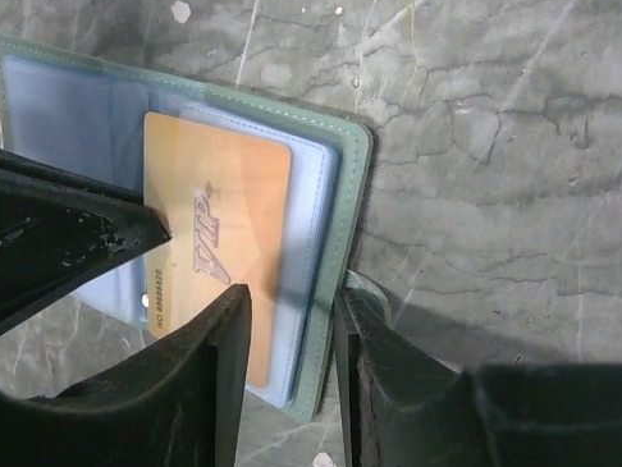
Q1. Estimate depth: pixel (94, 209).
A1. 157 mm

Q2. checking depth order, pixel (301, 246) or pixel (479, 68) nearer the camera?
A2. pixel (479, 68)

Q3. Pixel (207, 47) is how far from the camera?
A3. 154 mm

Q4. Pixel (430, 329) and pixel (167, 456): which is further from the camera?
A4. pixel (430, 329)

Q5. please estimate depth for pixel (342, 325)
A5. 128 mm

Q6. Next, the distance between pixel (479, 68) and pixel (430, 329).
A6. 70 mm

